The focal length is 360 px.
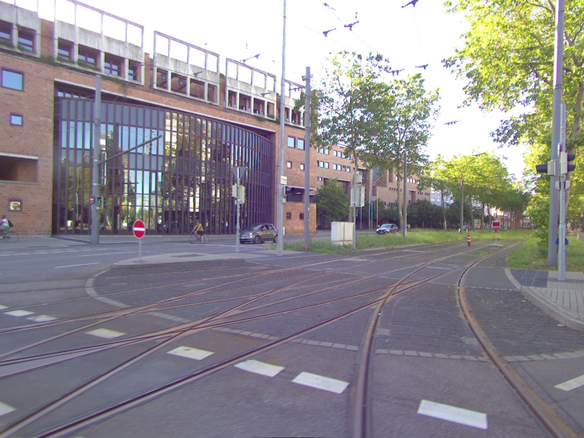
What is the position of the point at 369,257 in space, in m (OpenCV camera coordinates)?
(2.89, 1.38, 13.31)

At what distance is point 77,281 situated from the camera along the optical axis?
8.02 m

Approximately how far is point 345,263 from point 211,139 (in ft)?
96.2

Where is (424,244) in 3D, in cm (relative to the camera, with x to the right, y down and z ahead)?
(761, 143, 2054)

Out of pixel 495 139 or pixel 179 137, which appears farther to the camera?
pixel 179 137

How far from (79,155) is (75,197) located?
3906 millimetres

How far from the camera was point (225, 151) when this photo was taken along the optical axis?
39.0 m

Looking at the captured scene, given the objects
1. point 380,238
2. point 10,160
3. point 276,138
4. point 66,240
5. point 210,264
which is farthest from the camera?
point 10,160

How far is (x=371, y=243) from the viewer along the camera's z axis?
2083 cm

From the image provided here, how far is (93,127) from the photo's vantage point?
25.8 m

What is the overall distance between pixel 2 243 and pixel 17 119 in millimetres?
11374

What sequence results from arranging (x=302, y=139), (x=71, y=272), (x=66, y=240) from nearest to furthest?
(x=71, y=272) → (x=302, y=139) → (x=66, y=240)

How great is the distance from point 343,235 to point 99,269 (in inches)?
571

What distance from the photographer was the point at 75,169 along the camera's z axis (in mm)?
31404

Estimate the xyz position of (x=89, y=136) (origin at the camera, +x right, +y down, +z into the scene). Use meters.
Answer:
(-14.32, -5.60, 25.67)

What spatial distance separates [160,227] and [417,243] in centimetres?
2358

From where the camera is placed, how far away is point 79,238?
28362 mm

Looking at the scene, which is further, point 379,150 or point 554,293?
point 379,150

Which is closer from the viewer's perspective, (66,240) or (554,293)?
(554,293)

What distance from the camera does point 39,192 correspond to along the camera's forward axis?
30.1m

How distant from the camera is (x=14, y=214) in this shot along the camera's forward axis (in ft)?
95.2

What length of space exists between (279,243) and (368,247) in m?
4.66

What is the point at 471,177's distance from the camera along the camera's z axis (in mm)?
64872
